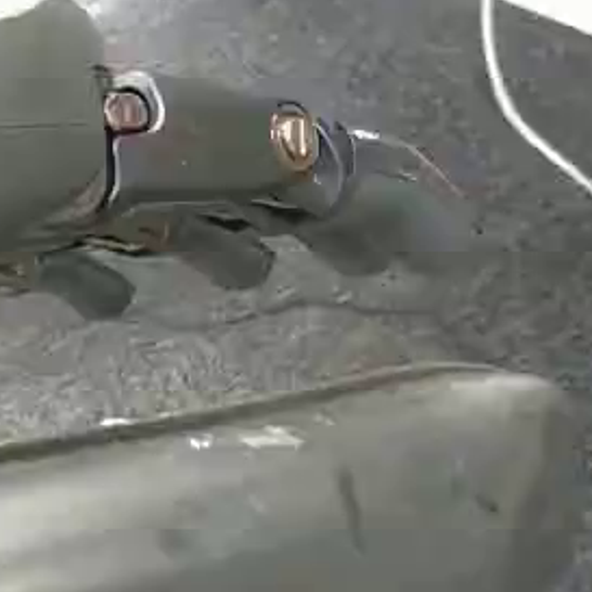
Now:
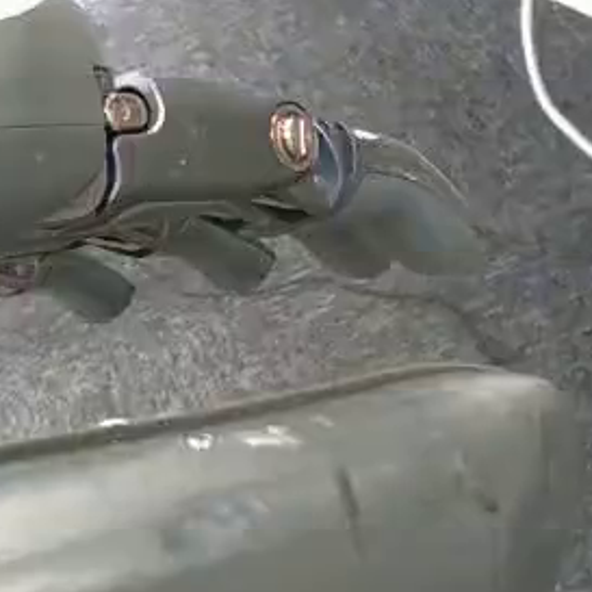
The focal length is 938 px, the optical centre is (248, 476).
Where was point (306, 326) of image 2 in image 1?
[294, 344]
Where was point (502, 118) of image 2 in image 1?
[482, 130]
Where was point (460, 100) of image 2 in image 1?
[441, 114]
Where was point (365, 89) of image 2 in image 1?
[347, 106]
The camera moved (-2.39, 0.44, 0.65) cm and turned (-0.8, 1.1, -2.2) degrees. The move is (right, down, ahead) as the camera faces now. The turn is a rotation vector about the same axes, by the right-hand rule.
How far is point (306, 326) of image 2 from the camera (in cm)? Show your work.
In image 1: (294, 344)
Lens distortion: small
Without the rotation = (294, 344) rotated by (0.8, -1.1, 2.2) degrees = (281, 332)
Parallax in x = 281 - 306 = -25 px
Pixels from centre = 281 - 248 = 33 px
Depth = (focal length * move right - pixels from centre * move ahead) / parallax = (938 * (-2.39) - 33 * 0.65) / (-25) = (-2241.82 - 21.45) / (-25) = -2263.27 / (-25) = 90.5 cm
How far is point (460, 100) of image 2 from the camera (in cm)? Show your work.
In image 1: (441, 114)
Lens distortion: small
Without the rotation = (441, 114) rotated by (0.8, -1.1, 2.2) degrees = (437, 108)
Parallax in x = 437 - 460 = -23 px
Pixels from centre = 437 - 248 = 189 px
Depth = (focal length * move right - pixels from centre * move ahead) / parallax = (938 * (-2.39) - 189 * 0.65) / (-23) = (-2241.82 - 122.85) / (-23) = -2364.67 / (-23) = 102.8 cm
